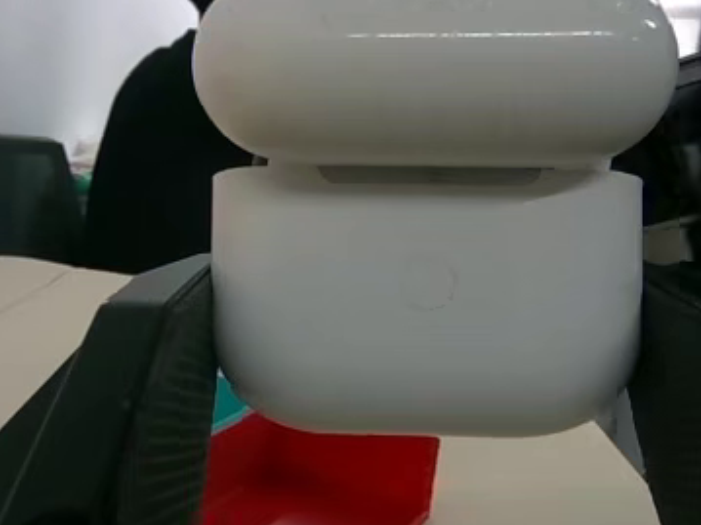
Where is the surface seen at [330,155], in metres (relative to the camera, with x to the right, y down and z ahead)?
(-0.002, -0.012, 0.083)

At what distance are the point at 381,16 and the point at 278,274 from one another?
3.0 cm

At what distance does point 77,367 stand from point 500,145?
47mm

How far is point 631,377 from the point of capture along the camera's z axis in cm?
9.1

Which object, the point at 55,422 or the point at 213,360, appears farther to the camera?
the point at 213,360

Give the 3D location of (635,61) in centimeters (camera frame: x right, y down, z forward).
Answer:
(2.9, -2.0, 7.6)

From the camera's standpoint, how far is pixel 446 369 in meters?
0.085

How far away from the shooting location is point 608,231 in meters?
0.086

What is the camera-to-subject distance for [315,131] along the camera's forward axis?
0.081 meters

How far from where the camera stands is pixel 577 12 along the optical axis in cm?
7.7

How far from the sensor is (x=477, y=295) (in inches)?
3.34

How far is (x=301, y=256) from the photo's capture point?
86mm

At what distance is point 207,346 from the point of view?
90mm

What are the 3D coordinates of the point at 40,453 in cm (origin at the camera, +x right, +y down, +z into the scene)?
(-2.5, 1.6, 6.4)

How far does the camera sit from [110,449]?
63 millimetres

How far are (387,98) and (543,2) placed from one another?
19 millimetres

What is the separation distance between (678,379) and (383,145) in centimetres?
4.0

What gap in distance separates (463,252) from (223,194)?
31mm

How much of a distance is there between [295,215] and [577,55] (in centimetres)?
3.4
